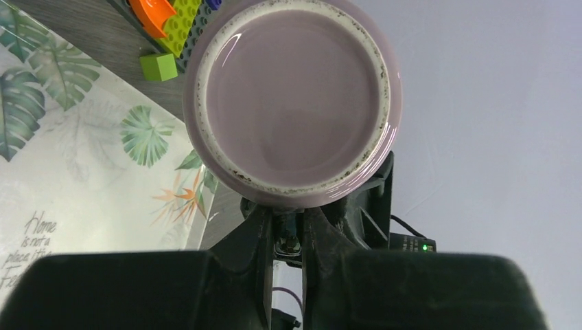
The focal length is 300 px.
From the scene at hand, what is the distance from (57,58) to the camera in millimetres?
227

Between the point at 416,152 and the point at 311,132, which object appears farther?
the point at 416,152

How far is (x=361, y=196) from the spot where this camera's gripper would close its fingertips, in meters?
0.073

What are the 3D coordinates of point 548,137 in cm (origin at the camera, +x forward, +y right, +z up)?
(56.5, 49.7, 5.7)

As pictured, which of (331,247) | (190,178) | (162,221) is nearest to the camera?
(331,247)

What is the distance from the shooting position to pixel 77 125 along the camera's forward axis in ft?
0.821

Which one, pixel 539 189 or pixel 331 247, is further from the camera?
pixel 539 189

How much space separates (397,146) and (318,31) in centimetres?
60.1

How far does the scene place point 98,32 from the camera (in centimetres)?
26.1

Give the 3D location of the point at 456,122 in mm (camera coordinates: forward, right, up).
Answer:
(615, 345, 92)

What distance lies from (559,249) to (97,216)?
2.590 ft

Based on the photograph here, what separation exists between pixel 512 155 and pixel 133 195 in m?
0.674

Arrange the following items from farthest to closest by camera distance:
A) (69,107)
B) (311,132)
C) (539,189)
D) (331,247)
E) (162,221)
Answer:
(539,189), (162,221), (69,107), (311,132), (331,247)

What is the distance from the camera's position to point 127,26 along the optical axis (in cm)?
28.7

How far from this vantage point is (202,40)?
10.5 centimetres

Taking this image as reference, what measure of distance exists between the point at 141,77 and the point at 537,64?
0.678m

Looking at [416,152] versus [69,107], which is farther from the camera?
[416,152]

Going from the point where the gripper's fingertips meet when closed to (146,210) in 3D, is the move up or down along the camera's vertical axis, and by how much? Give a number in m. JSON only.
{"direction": "down", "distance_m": 0.032}

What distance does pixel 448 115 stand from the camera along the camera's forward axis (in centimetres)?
61.8

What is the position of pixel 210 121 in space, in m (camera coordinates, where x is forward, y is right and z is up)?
(0.109, -0.029, 0.017)

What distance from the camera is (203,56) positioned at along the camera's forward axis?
0.105 metres

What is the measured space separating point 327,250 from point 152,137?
1.003 ft

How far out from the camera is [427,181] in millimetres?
650

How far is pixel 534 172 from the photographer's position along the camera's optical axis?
58.0cm

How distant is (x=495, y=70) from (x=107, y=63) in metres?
0.659

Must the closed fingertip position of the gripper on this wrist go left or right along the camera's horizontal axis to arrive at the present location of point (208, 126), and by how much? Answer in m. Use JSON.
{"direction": "left", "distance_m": 0.028}

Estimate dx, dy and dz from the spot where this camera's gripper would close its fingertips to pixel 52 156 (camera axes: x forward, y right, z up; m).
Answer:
(0.086, -0.189, 0.026)
